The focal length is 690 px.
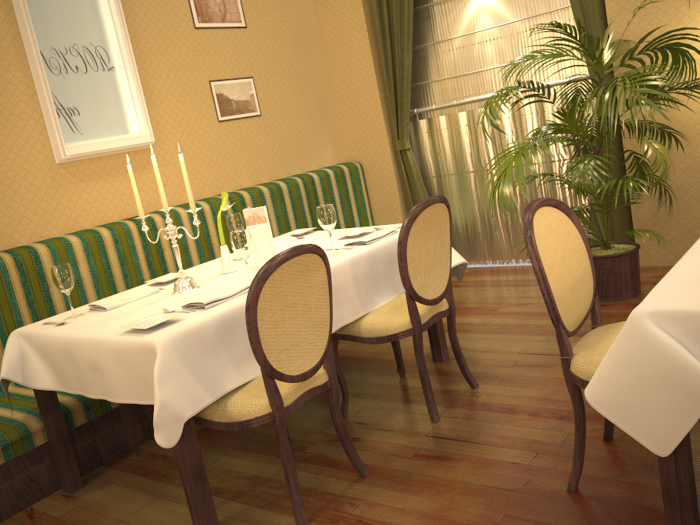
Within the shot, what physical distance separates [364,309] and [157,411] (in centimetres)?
115

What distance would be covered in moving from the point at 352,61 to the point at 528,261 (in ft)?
7.13

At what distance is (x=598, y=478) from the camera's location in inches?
91.9

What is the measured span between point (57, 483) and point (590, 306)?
239cm

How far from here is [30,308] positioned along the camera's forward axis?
3.66 m

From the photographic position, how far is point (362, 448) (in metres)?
2.91

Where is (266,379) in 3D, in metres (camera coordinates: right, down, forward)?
(-0.28, 0.39, 2.32)

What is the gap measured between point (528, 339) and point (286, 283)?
6.24 ft

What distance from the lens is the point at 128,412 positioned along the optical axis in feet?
11.1

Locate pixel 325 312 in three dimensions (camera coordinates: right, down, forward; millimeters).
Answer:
(-90, 184, 2535)

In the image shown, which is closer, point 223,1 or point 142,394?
point 142,394

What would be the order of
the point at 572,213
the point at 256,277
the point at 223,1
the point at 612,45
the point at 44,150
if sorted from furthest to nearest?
the point at 223,1
the point at 612,45
the point at 44,150
the point at 572,213
the point at 256,277

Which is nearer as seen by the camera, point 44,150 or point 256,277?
point 256,277

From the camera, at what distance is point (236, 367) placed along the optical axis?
2486 millimetres

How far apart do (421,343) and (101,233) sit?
2.08 m

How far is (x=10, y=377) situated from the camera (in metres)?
2.71

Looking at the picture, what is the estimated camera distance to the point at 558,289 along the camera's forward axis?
2187 mm

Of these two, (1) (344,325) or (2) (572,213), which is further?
(1) (344,325)

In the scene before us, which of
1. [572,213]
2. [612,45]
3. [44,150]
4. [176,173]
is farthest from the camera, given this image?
[176,173]

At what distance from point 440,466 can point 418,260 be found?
84cm

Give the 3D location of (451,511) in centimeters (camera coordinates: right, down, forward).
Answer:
(34, 83, 232)

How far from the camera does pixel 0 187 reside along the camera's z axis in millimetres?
3746

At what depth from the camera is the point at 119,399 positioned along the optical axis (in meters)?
2.49
